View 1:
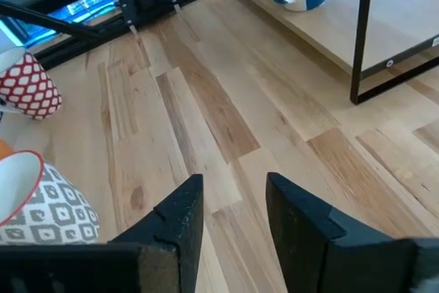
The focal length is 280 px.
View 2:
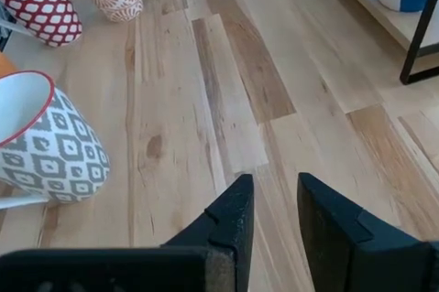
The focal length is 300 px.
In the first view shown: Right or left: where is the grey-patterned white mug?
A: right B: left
B
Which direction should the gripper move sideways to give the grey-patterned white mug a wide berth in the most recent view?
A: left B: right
B
